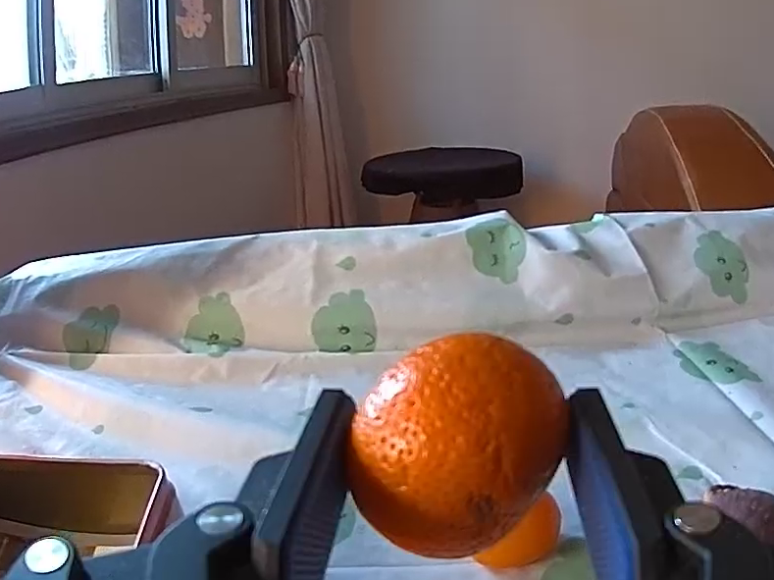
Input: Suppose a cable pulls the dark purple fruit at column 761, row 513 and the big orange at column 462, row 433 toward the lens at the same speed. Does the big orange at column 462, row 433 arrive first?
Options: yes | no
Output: yes
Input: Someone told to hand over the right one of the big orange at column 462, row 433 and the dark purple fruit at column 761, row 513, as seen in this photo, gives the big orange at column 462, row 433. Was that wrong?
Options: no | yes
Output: yes
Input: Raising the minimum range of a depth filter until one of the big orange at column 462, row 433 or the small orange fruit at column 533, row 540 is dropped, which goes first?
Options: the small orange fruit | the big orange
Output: the big orange
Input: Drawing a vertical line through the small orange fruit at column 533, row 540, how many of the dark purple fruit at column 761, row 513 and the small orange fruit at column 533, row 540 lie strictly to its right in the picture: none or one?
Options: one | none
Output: one
